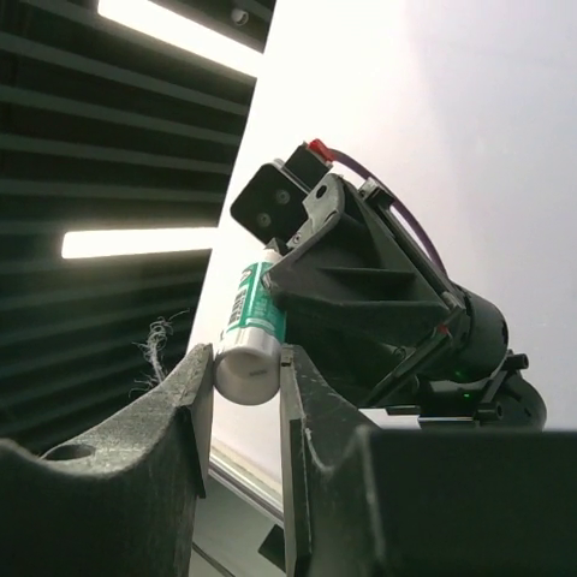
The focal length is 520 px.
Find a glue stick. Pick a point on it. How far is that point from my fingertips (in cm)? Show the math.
Where the fingertips would meet: at (247, 355), depth ≈ 14.9 cm
Glue stick: at (247, 360), depth ≈ 13.6 cm
Forward = object depth - fingertip depth = 13.6 - 14.9 = -1.3 cm
Right of the fingertips ≈ 0.1 cm
Down from the fingertips ≈ 0.0 cm
Distance = √(forward² + right² + down²) = √((-1.3)² + 0.1² + 0.0²) = 1.3 cm
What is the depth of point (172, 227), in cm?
252.1
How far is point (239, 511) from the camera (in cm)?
335.4
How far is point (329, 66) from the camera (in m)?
0.76
